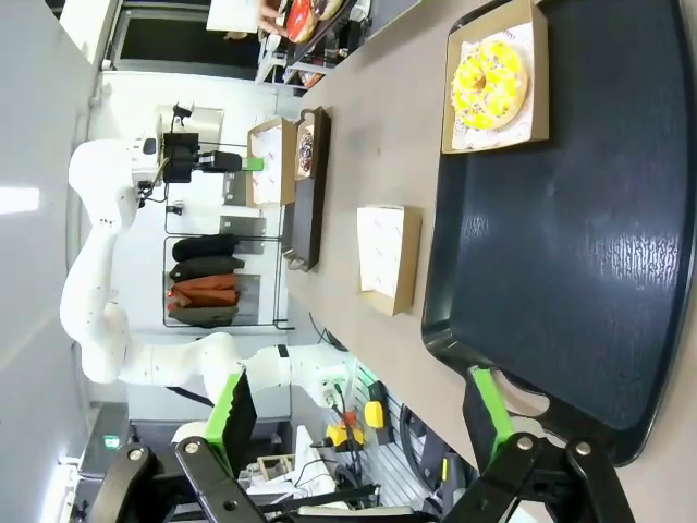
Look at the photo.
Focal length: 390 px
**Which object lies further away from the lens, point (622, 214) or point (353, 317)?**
Point (353, 317)

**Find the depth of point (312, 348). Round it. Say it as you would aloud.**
Forty-three inches

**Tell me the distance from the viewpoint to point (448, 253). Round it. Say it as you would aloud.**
Seventeen inches

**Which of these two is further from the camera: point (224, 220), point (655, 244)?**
Point (224, 220)

